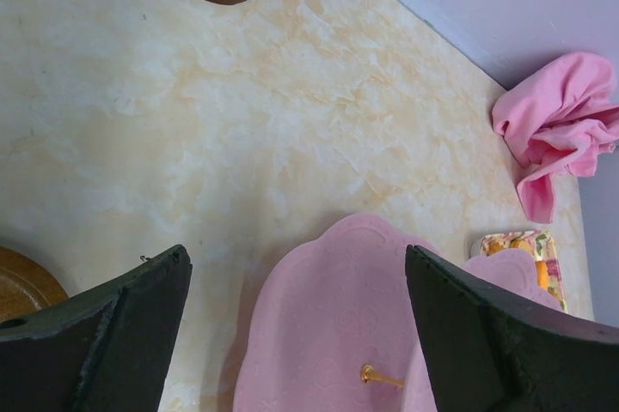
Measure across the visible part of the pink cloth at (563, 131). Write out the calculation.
Physical span ≈ 17.2 cm
Opposite edges: (527, 79), (592, 174)
Span in the image = √((592 - 527)² + (174 - 79)²) = 115 px
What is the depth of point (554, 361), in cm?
6.3
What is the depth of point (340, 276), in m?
0.29
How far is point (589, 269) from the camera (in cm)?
70.2
